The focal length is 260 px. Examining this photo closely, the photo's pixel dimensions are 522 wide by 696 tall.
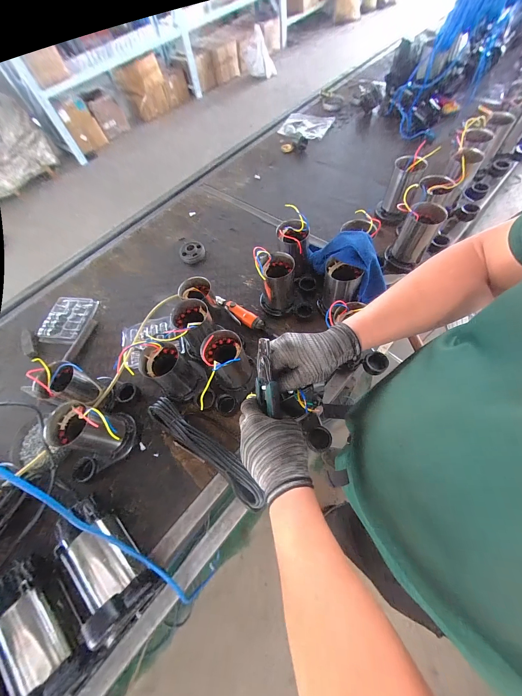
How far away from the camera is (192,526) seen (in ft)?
1.81

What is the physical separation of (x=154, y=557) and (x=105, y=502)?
0.17 m

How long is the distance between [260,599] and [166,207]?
5.715 ft

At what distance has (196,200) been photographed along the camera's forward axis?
3.642 ft

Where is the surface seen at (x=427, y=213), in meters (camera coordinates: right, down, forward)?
(0.462, -0.373, 0.711)

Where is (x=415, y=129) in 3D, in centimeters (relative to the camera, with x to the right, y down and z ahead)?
(66.3, -94.0, 110.3)

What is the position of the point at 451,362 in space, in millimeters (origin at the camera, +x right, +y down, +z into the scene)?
(214, 16, 287)

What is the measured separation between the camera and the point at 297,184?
1.09 metres

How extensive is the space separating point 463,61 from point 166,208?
1498 mm

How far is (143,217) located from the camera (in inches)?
44.20

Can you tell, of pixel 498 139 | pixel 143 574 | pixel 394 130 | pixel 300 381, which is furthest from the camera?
pixel 394 130

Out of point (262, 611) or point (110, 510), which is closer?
point (110, 510)

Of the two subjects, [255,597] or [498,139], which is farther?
[255,597]

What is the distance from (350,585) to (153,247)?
44.01 inches

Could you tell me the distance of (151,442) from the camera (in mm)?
647

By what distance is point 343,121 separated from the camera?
4.236ft

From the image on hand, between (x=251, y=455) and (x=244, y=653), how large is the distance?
1207 millimetres

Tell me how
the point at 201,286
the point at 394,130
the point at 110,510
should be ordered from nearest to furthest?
the point at 110,510 < the point at 201,286 < the point at 394,130

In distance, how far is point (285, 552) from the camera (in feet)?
0.84

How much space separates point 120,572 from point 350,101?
6.734ft

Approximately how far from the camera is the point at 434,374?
0.981 ft

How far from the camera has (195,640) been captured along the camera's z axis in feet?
3.32

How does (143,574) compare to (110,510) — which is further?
(110,510)
